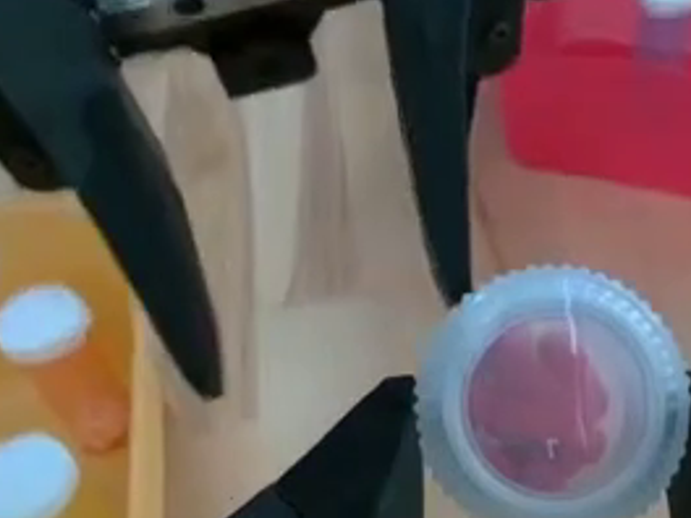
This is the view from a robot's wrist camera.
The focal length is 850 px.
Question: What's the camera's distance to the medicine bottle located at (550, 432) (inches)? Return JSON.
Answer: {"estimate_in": 3.7}

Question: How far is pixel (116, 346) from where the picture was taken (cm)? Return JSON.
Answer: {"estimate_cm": 29.6}

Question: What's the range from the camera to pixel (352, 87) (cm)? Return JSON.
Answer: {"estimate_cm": 44.5}

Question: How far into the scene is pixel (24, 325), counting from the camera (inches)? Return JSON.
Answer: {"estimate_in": 10.9}

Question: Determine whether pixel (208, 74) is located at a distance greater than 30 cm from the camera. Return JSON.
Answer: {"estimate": true}

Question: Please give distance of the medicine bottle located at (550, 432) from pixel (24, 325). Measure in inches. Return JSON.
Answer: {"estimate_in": 8.6}

